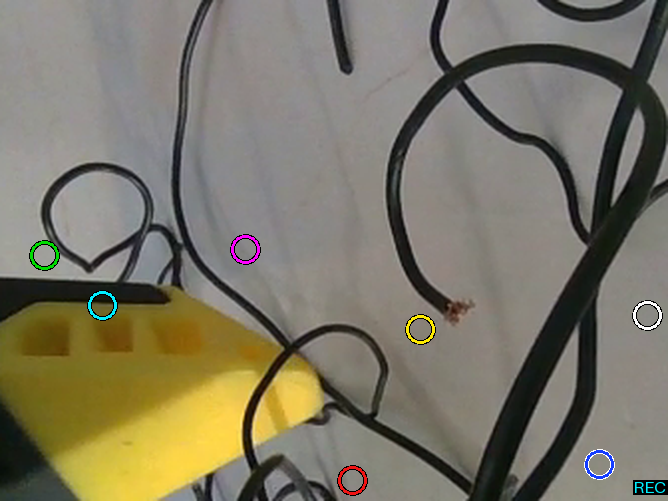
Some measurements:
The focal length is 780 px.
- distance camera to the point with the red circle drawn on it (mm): 212
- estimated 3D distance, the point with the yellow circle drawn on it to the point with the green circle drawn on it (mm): 327
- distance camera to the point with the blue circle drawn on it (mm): 136
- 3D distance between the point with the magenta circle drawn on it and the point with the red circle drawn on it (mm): 76
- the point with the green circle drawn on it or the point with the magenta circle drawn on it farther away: point with the green circle drawn on it
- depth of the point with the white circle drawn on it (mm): 122
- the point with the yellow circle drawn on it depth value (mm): 175
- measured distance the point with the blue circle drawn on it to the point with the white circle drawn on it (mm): 32
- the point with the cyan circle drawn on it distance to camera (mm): 167
